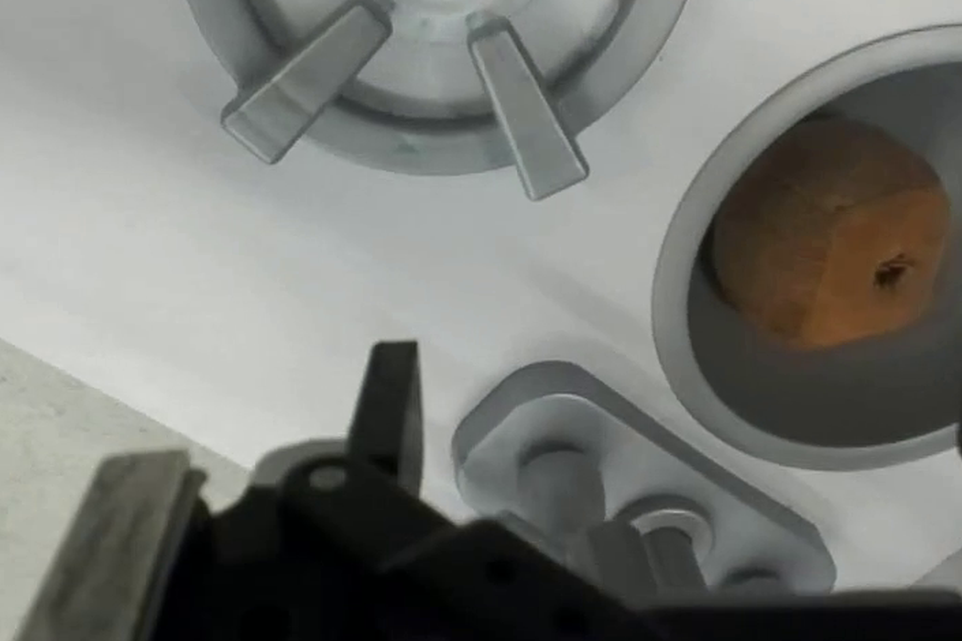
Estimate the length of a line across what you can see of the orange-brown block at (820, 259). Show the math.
True size: about 8.1 cm
Opposite edges: (767, 337), (902, 143)
Size in pixels = sqrt((902 - 767)^2 + (337 - 143)^2) = 236 px
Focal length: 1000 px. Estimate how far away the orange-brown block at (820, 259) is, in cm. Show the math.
Distance = focal length * true size / size in pixels = 1000 * 8.1 / 236 = 34.3 cm
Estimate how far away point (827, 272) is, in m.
0.337
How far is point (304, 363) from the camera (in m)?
0.338
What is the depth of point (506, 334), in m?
0.341
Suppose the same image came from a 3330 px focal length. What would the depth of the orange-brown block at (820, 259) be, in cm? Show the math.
Distance = focal length * true size / size in pixels = 3330 * 8.1 / 236 = 114.3 cm
